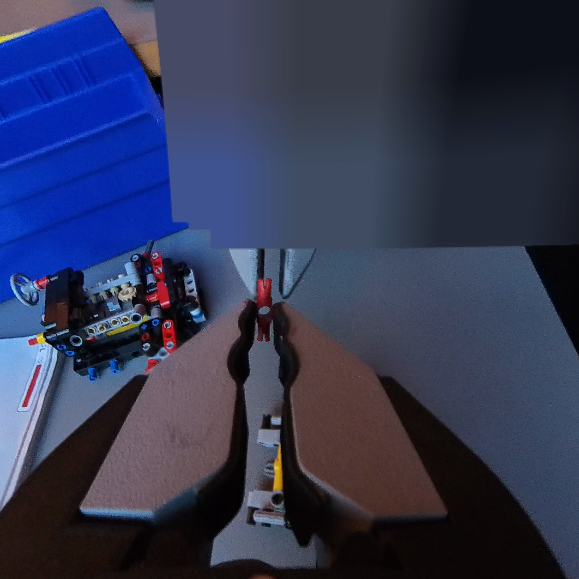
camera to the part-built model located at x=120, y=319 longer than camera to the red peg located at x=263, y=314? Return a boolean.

true

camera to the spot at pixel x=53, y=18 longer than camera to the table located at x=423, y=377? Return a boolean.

true

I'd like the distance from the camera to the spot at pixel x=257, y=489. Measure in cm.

about 18.7 centimetres

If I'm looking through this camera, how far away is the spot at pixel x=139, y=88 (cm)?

about 38.2 centimetres

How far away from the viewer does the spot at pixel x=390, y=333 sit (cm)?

about 24.0 centimetres

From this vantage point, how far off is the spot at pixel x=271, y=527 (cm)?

about 17.5 centimetres

